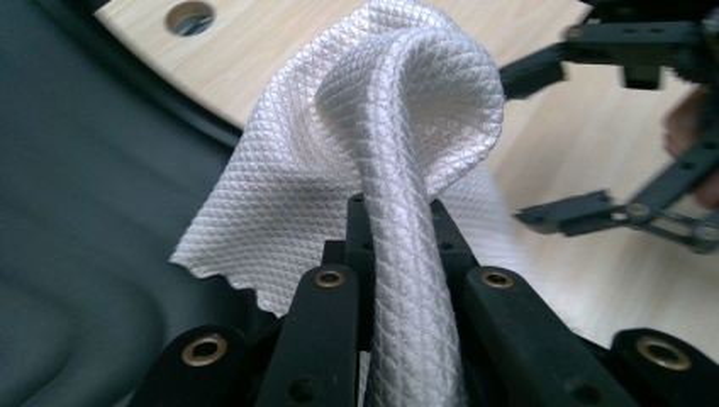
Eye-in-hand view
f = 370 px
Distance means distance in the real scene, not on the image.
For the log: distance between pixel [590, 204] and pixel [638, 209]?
About 0.7 inches
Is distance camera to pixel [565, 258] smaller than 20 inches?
Yes
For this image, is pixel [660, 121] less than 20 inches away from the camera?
Yes
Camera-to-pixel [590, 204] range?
About 6.2 inches
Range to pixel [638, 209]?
About 5.8 inches
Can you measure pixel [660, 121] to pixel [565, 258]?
About 6.5 inches
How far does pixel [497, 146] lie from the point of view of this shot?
About 12.1 inches
